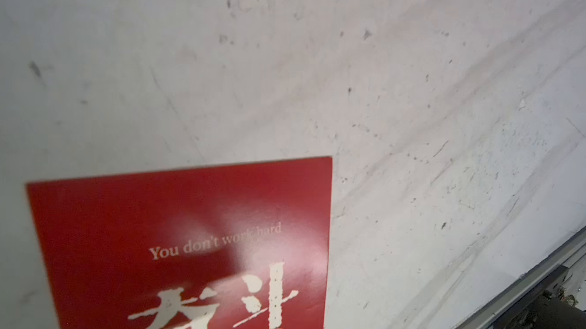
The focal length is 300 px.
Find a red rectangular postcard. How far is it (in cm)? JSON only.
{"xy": [188, 258], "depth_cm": 10.3}
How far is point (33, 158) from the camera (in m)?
0.072
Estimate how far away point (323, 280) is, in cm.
14.8
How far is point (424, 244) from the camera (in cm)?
19.4
